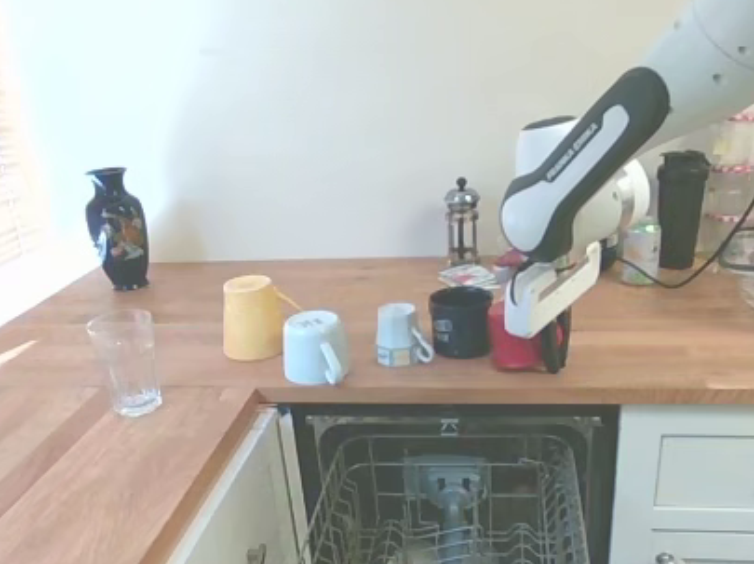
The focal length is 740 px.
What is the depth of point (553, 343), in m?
1.020
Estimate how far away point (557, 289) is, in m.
0.976
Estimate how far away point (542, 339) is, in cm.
103.0
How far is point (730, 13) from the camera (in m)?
0.589
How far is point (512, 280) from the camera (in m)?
0.915
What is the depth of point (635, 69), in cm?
66.6
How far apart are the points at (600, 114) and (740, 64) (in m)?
0.123
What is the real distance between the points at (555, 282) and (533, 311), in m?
0.063
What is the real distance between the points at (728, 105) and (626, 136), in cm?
8.7
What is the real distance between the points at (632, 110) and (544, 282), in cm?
30.9
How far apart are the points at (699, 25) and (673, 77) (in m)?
0.044
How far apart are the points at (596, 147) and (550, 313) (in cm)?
30.7
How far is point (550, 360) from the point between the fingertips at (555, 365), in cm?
2.2
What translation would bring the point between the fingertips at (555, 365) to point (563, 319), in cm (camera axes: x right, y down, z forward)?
0.1, -6.5, -3.9
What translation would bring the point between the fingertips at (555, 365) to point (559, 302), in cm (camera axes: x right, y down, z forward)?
-1.3, -8.7, -7.4
